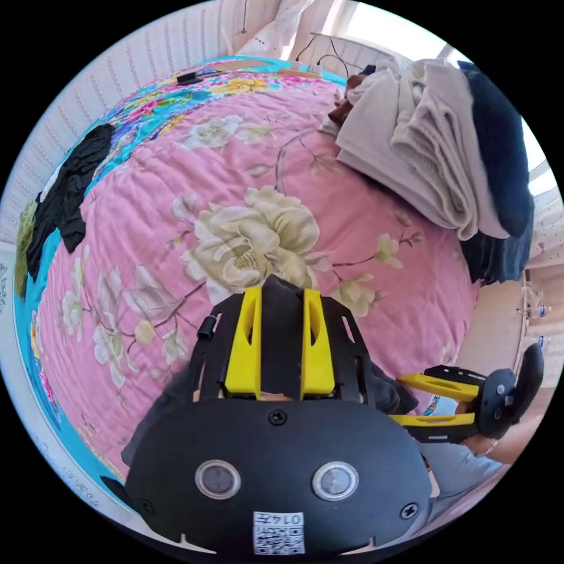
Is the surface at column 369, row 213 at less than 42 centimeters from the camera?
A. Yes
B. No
A
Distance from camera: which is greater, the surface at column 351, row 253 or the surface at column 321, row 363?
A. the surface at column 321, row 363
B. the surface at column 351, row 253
B
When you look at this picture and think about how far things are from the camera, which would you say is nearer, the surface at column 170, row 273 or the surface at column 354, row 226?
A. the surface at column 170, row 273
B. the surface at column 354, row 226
A
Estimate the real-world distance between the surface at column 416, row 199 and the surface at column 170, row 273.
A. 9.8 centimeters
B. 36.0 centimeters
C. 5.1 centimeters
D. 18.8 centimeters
B
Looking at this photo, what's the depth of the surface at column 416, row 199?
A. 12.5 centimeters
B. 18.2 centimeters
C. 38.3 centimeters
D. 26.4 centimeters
B
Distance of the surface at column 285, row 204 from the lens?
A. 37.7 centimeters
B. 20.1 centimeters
B
